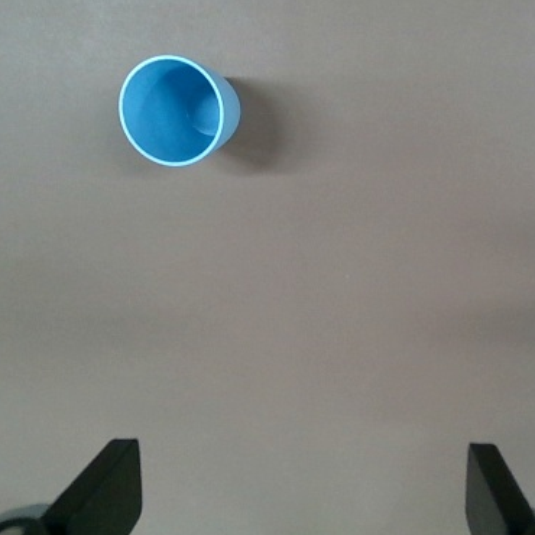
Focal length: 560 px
In this image, the cup sits on the gripper's left.
Along the gripper's pointing direction, the cup lies ahead of the fingertips by 34.8 centimeters.
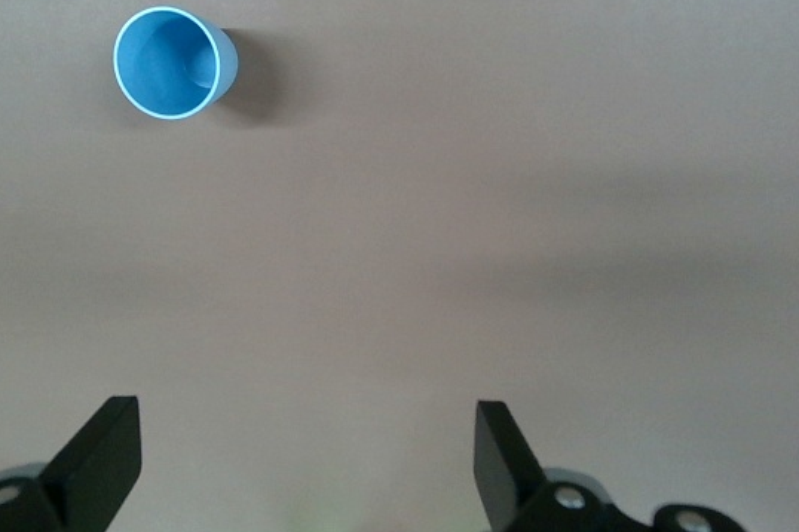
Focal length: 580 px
In this image, the cup sits on the gripper's left.
Along the gripper's pointing direction, the cup lies ahead of the fingertips by 35.6 centimeters.
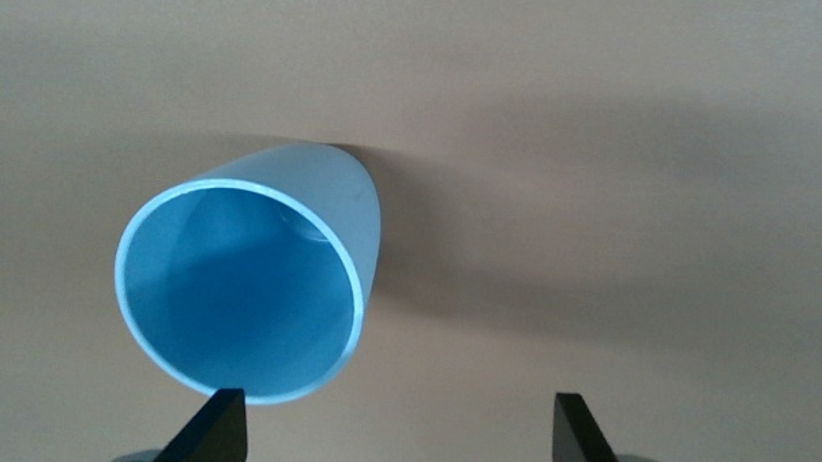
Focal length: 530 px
In this image, the cup sits on the gripper's left.
Along the gripper's pointing direction, the cup lies ahead of the fingertips by 7.6 centimeters.
